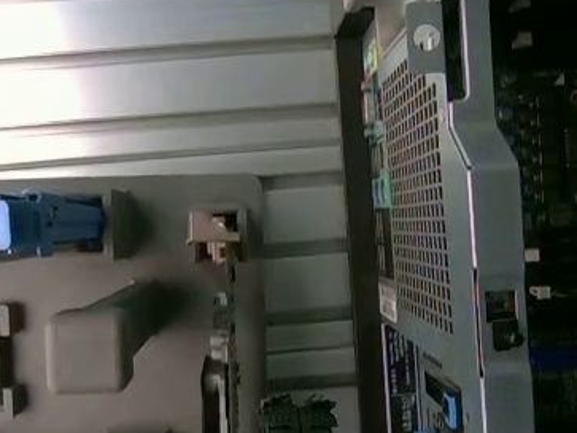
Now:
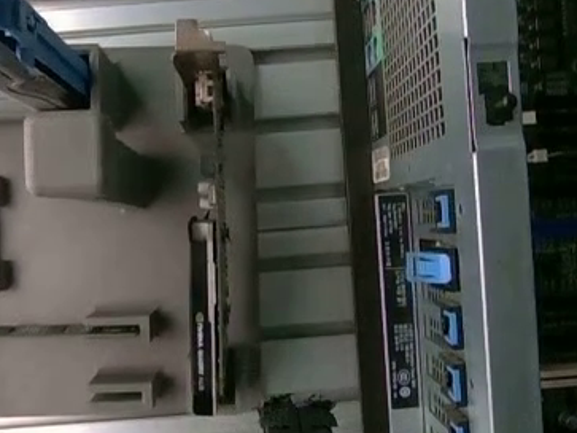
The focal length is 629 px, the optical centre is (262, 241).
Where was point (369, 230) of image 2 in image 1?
[376, 357]
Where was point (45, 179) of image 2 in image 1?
[66, 380]
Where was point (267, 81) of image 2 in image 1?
[276, 207]
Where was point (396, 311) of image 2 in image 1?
out of view
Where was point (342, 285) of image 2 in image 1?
[348, 404]
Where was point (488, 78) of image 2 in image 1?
[496, 306]
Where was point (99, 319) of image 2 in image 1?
out of view
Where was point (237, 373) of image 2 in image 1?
out of view
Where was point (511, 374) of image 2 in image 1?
out of view
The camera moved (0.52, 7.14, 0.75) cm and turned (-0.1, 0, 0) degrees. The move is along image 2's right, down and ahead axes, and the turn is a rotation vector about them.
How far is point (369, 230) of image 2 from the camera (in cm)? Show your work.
Same point in image 1: (376, 357)
Lens distortion: small
Without the rotation = (376, 357) rotated by (0.1, 0, 0) degrees = (376, 356)
Parallax in y = 356 - 230 = 126 px
Pixels from centre = 356 - 241 = 115 px
Depth = (focal length * move down - pixels from centre * move ahead) / parallax = (629 * 7.14 - 115 * 0.75) / 126 = (4491.06 - 86.25) / 126 = 4404.81 / 126 = 35.0 cm
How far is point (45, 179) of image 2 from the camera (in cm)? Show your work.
Same point in image 1: (66, 380)
Lens distortion: small
Without the rotation = (66, 380) rotated by (0.1, 0, 0) degrees = (66, 379)
Parallax in y = 379 - 179 = 200 px
Pixels from centre = 379 - 241 = 138 px
Depth = (focal length * move down - pixels from centre * move ahead) / parallax = (629 * 7.14 - 138 * 0.75) / 200 = (4491.06 - 103.5) / 200 = 4387.56 / 200 = 21.9 cm
